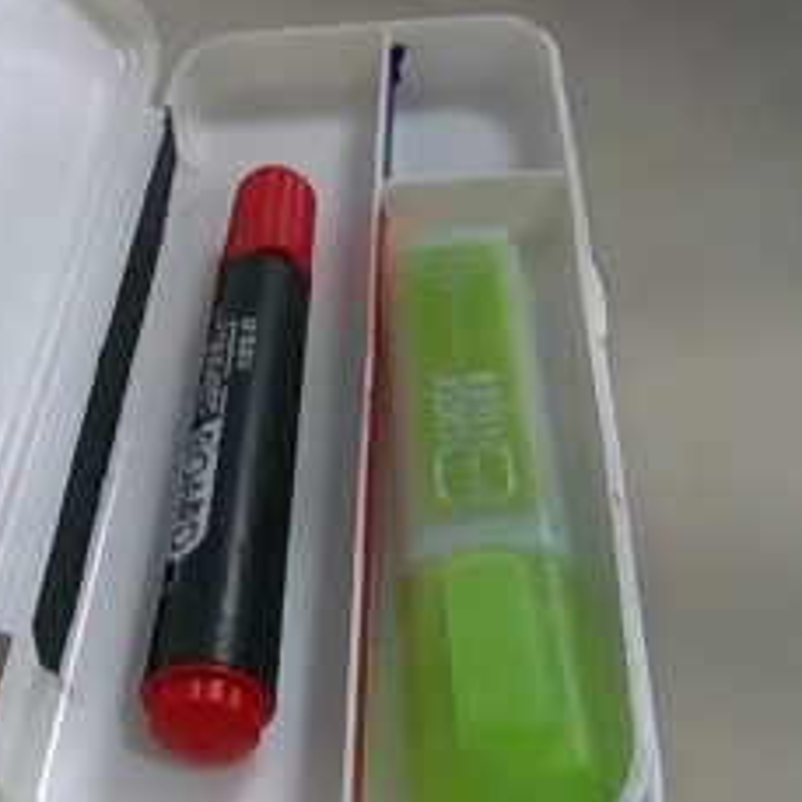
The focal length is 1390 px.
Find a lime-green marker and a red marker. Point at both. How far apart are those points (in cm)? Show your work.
Lime-green marker: pixel (513, 716), depth ≈ 18.4 cm
Red marker: pixel (208, 677), depth ≈ 19.4 cm
Difference across the image ≈ 4.1 cm
Depth difference = 19.4 - 18.4 = 1.0 cm
Total distance = √(difference across the image² + depth difference²) = √(4.1² + 1.0²) = 4.2 cm
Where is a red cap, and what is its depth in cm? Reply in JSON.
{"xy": [271, 222], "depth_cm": 27.1}
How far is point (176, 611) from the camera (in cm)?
20.3
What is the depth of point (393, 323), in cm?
25.1
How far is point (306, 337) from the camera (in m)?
0.256
